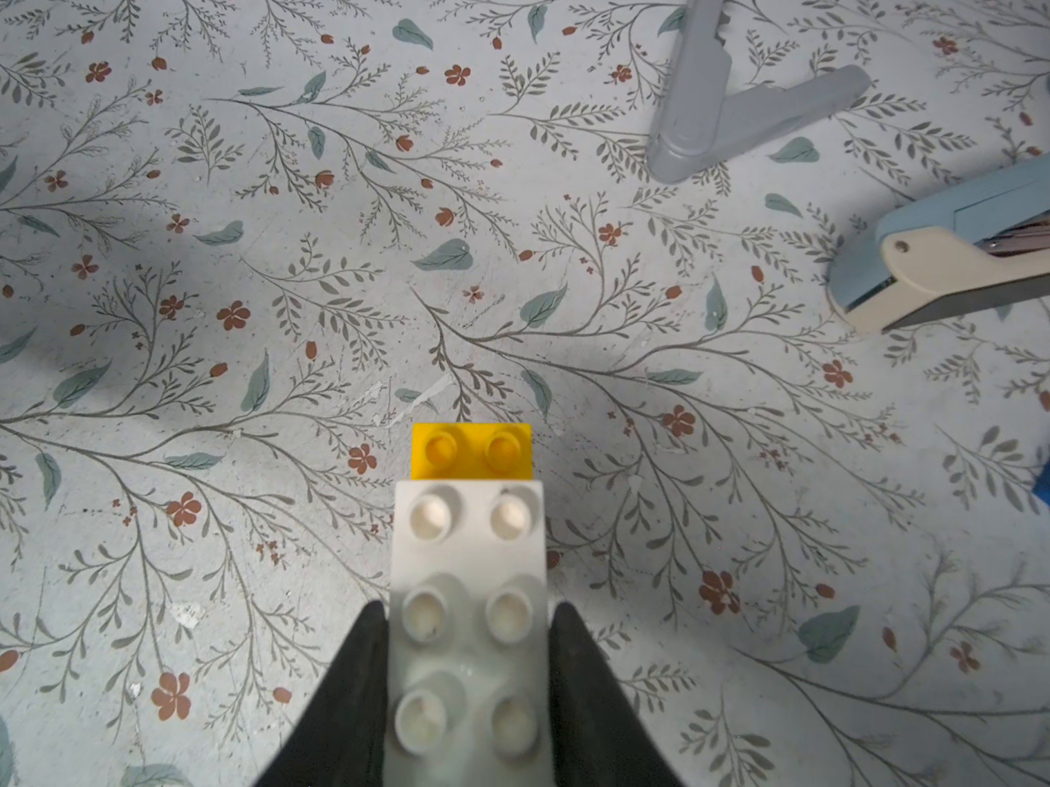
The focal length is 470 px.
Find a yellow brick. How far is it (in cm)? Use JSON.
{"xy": [470, 450], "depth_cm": 10.4}
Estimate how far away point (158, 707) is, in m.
0.20
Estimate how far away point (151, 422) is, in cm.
23.9
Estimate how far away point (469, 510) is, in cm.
8.3
